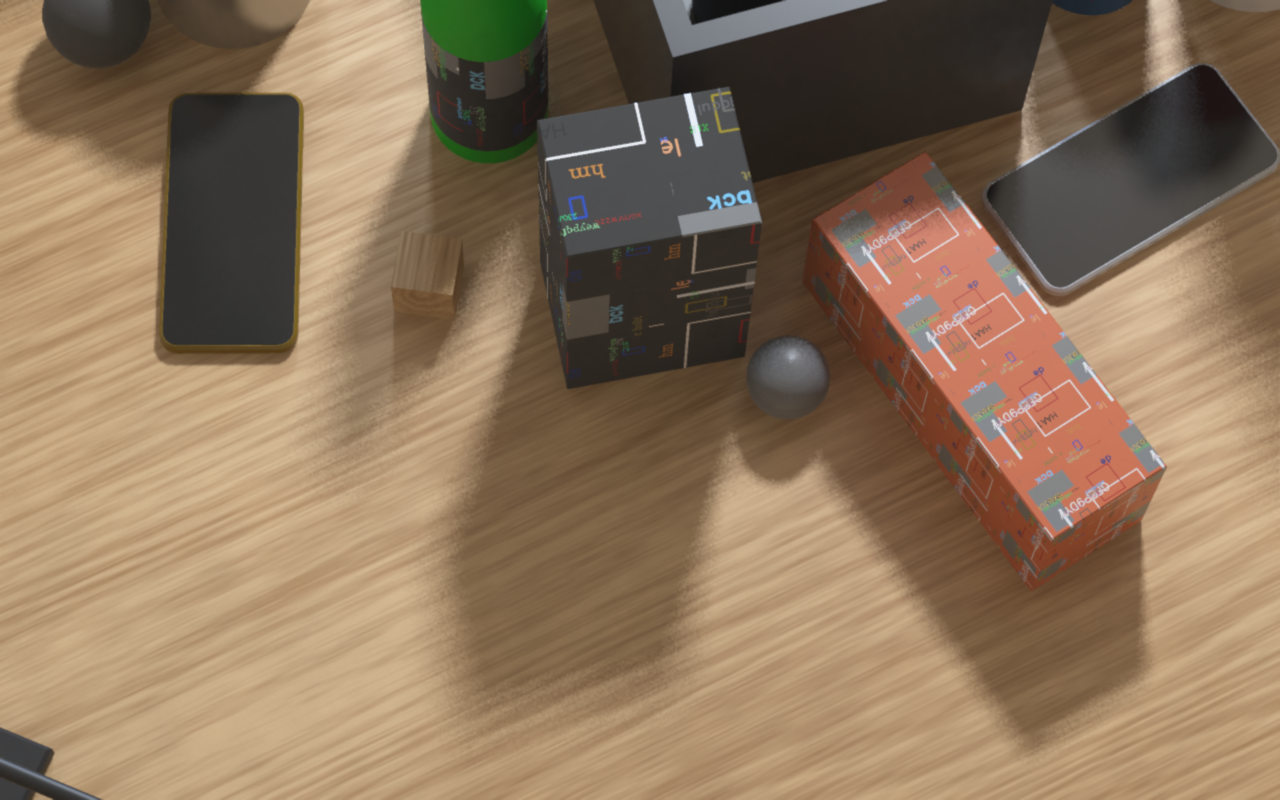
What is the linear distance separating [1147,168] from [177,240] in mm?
509

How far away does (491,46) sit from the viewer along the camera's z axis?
5.360 ft

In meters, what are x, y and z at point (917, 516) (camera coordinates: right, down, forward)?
(0.141, 0.059, 1.688)

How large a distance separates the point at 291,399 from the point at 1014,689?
39.5cm

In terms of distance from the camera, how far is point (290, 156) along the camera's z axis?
1746 millimetres

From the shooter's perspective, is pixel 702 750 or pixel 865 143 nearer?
pixel 702 750

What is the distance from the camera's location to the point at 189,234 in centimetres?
172.9

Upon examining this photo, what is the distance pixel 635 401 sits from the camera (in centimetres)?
170.8

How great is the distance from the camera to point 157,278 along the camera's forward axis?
5.669ft

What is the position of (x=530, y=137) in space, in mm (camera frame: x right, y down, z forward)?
(-57, -138, 1748)

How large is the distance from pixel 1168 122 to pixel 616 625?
40.3cm

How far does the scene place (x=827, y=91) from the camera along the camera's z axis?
5.506ft

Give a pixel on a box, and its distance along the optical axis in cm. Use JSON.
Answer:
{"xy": [647, 236], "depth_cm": 155.9}

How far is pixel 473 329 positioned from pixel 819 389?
184mm

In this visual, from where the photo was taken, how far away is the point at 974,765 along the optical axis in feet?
5.381

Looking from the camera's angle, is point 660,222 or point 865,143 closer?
point 660,222

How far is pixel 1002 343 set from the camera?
1638 mm
